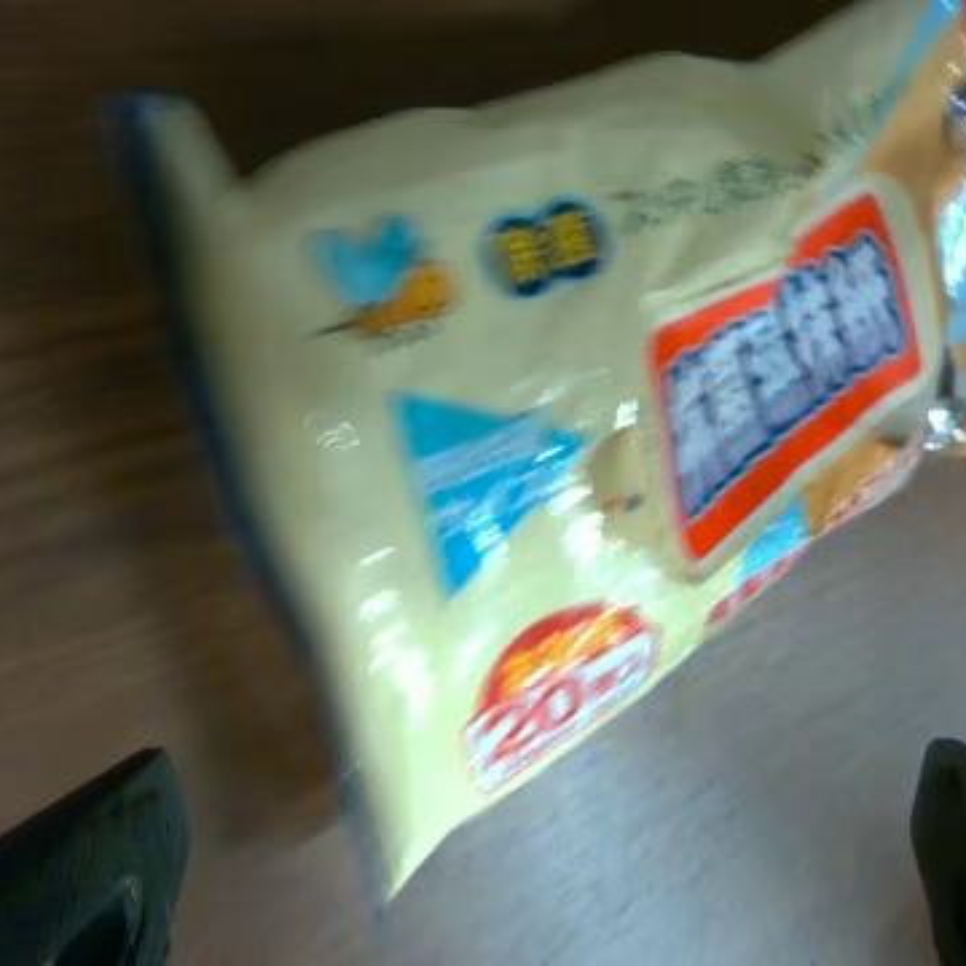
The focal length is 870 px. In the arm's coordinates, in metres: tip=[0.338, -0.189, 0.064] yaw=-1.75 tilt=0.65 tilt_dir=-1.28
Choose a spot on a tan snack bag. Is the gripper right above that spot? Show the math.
Tan snack bag: at (597, 312)
Going straight down, the gripper lands at: (391, 670)
Error right in the picture ≈ 0.031 m
Error up in the picture ≈ 0.052 m
Picture right, in the arm's axes = (cos(yaw), sin(yaw)) = (cos(-1.75), sin(-1.75)) = (-0.178, -0.984)
Picture up, in the arm's axes = (-sin(yaw), cos(yaw)) = (0.984, -0.178)
Move = error right * picture right + error up * picture up = 0.031 * (-0.178, -0.984) + 0.052 * (0.984, -0.178) = (0.046, -0.040) m
New position = tip + move = (0.338, -0.189) + (0.046, -0.040) = (0.384, -0.229) m
Length of the move = sqrt(0.046^2 + (-0.040)^2) = 0.061 m
Lined up (within 0.02 m)? 0.061 >= 0.02, so no
